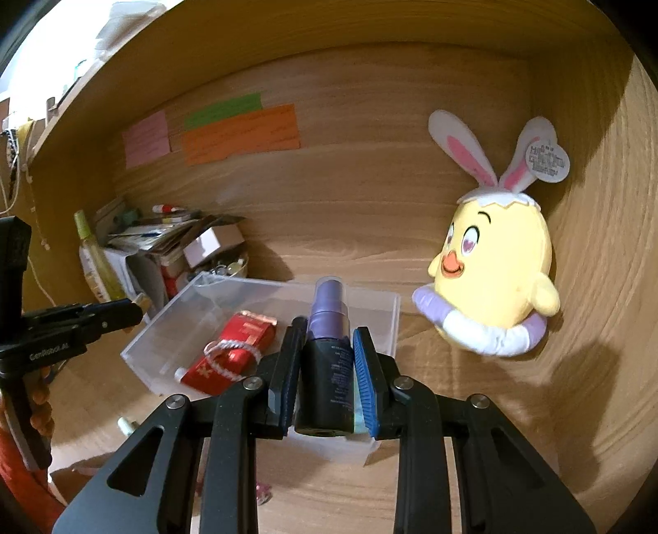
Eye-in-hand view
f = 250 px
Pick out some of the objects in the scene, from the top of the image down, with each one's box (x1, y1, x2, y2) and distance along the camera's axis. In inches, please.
1. green sticky note: [184, 93, 262, 130], 11.9 in
2. orange sticky note: [182, 104, 300, 165], 12.0 in
3. yellow chick plush toy: [413, 110, 560, 356], 7.5 in
4. pink sticky note: [122, 110, 171, 169], 13.6 in
5. small white box: [183, 224, 244, 269], 13.4 in
6. clear plastic box: [122, 273, 400, 464], 10.9 in

